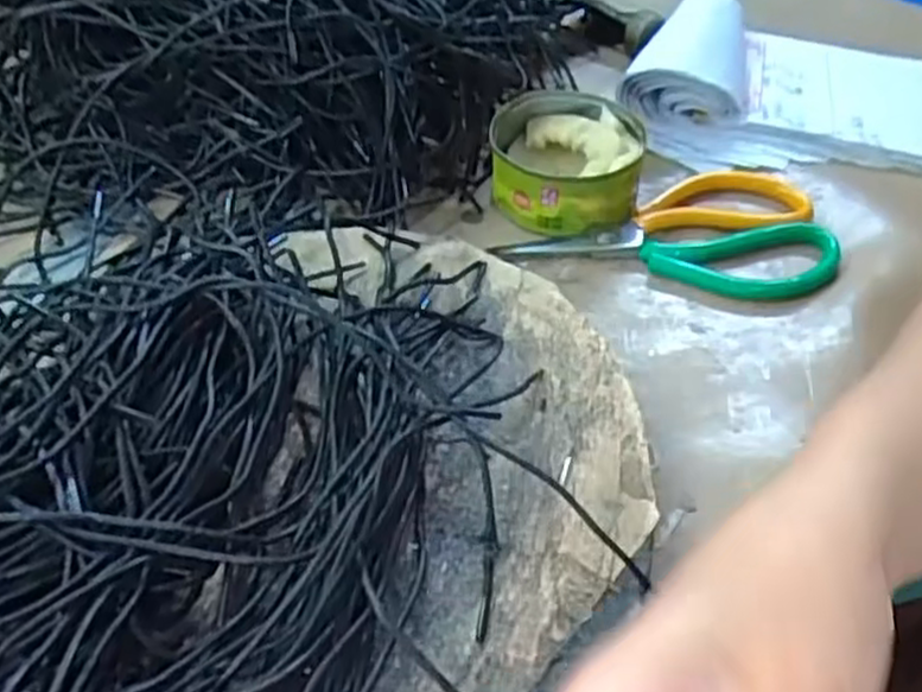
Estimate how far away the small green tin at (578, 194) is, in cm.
48.5
